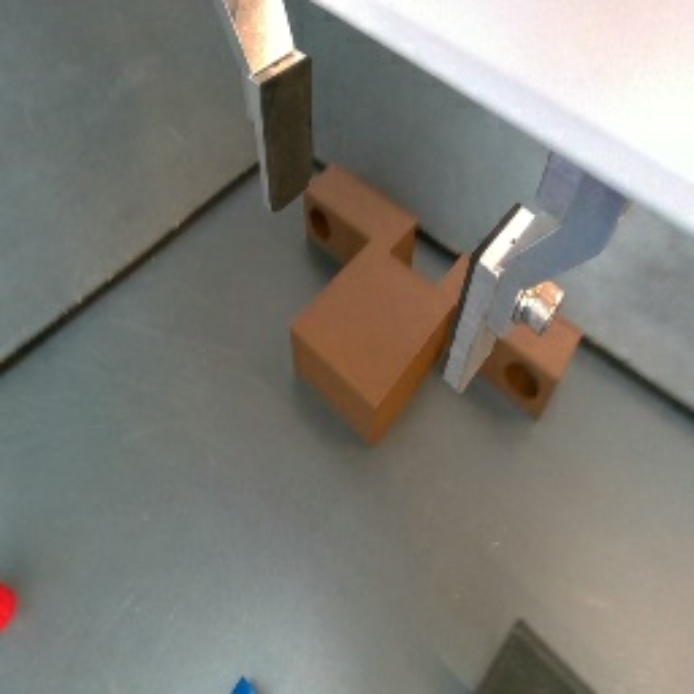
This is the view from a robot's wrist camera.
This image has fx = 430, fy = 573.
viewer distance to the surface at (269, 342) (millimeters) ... 260
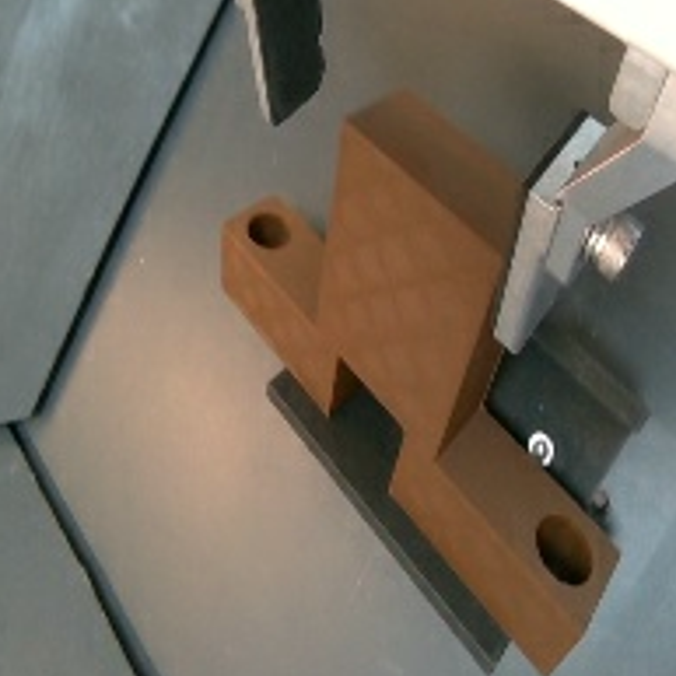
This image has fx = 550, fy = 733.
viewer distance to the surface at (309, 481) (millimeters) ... 266
